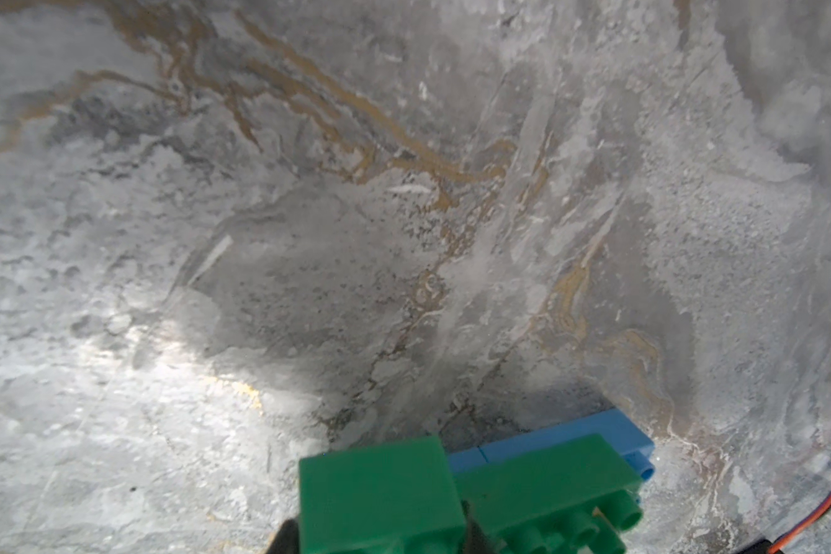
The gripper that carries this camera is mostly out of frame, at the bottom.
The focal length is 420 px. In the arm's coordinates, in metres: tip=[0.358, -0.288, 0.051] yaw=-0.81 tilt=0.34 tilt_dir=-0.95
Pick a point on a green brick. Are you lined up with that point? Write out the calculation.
Green brick: at (380, 523)
Going straight down, the gripper lands at: (383, 545)
Offset right in the image ≈ -0.002 m
Offset up in the image ≈ 0.013 m
Image right, in the arm's axes = (cos(yaw), sin(yaw)) = (cos(-0.81), sin(-0.81)) = (0.689, -0.724)
Image up, in the arm's axes = (-sin(yaw), cos(yaw)) = (0.724, 0.689)
Move = offset right × image right + offset up × image up = -0.002 × (0.689, -0.724) + 0.013 × (0.724, 0.689) = (0.008, 0.010) m
Goal = tip + move = (0.358, -0.288) + (0.008, 0.010) = (0.366, -0.278) m
Length of the move = √(0.008² + 0.010²) = 0.013 m
Lined up (within 0.02 m)? 0.013 < 0.02, so yes
